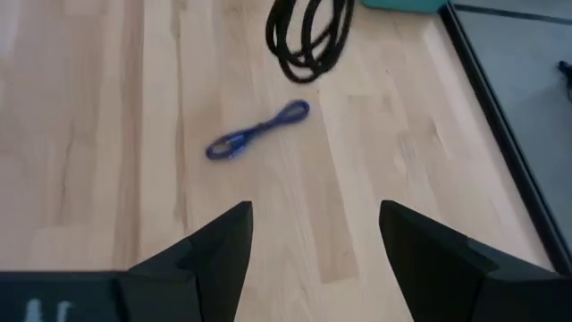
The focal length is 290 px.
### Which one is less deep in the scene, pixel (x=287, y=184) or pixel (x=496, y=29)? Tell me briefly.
Pixel (x=287, y=184), by the look of it.

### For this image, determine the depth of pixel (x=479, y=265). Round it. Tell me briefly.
6 cm.

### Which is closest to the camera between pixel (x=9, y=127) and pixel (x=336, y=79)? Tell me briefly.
Should be pixel (x=9, y=127).

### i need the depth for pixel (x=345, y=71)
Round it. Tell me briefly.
Approximately 45 cm.

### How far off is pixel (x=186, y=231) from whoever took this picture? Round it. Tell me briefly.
About 31 cm from the camera.

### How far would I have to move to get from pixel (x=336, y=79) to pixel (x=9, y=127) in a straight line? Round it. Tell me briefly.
Roughly 40 cm.

